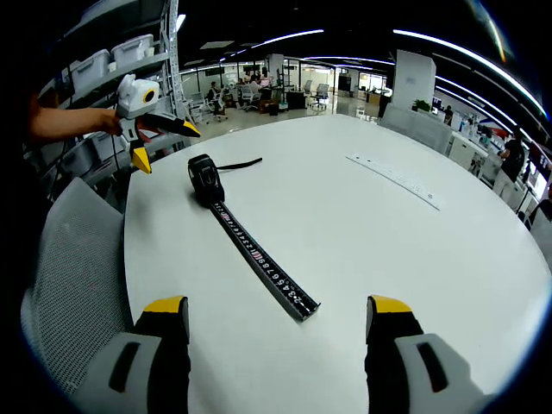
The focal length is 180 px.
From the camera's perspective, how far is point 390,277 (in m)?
0.205

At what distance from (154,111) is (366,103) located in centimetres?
624.9

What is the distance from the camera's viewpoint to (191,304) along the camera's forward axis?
0.604 ft

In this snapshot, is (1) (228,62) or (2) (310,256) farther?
(1) (228,62)

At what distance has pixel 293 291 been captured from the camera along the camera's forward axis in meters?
0.190

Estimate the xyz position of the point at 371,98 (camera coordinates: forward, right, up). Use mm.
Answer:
(4465, 2947, 3672)

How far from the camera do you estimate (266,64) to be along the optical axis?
4756mm

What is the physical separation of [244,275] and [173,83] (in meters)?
1.076

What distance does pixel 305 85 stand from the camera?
15.800ft

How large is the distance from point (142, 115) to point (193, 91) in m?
6.270

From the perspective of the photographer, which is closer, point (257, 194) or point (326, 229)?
point (326, 229)

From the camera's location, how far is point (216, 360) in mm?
136

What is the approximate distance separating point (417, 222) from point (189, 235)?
41.4 cm

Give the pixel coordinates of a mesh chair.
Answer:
(73,260)

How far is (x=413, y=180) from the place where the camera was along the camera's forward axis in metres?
0.393

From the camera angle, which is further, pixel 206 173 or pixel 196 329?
pixel 206 173

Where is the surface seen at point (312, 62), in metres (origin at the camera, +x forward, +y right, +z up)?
(4.624, 1.145, 5.194)

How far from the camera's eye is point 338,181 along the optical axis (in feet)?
1.242
